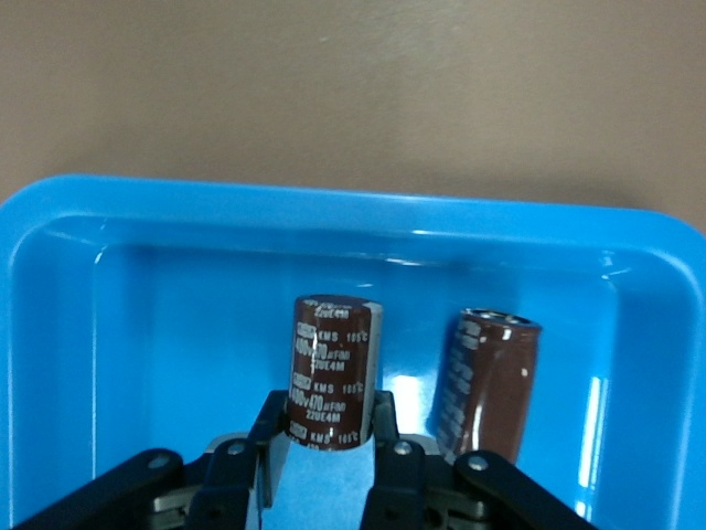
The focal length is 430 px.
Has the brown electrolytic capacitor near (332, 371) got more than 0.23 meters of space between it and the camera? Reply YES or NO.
NO
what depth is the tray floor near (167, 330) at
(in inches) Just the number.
6.9
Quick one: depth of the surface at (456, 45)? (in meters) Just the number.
0.167
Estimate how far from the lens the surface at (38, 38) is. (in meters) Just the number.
0.167
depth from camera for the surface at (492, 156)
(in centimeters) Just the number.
17.0
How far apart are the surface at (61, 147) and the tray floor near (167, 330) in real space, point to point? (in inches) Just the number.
3.3
